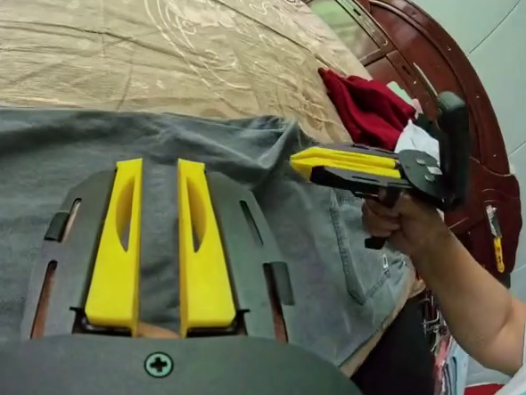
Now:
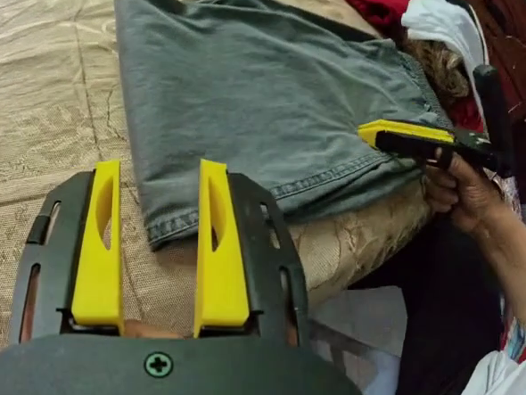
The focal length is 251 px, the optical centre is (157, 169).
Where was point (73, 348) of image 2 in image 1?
on the gripper
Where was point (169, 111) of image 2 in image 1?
hidden
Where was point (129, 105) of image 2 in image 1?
hidden
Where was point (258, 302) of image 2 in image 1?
on the gripper
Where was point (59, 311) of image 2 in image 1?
on the gripper
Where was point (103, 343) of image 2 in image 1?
on the gripper
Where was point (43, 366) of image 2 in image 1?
on the gripper
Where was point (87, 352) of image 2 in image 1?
on the gripper
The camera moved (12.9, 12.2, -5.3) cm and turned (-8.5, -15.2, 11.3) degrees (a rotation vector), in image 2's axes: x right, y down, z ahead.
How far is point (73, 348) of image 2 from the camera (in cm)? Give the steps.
Same point in image 1: it moves with the camera, so can't triangulate
Estimated depth ≈ 4.8 cm
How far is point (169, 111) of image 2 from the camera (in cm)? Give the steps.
Same point in image 1: hidden, so can't triangulate
Estimated depth ≈ 23.5 cm
